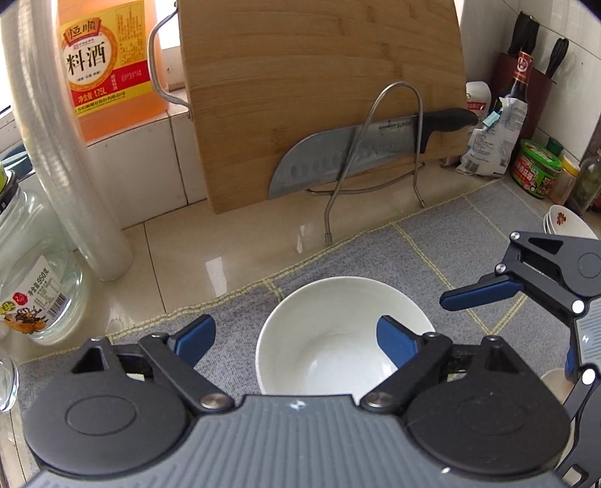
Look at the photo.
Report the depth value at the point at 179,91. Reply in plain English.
26.8 centimeters from the camera.
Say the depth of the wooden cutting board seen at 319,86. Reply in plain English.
The wooden cutting board seen at 319,86 sits about 19.8 centimeters away.
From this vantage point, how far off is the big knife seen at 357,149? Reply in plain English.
I'd estimate 23.3 centimeters.
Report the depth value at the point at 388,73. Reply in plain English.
It's 22.1 centimeters away.
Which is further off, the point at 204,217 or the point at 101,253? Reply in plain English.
Looks like the point at 204,217.
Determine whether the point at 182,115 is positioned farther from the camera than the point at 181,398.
Yes.
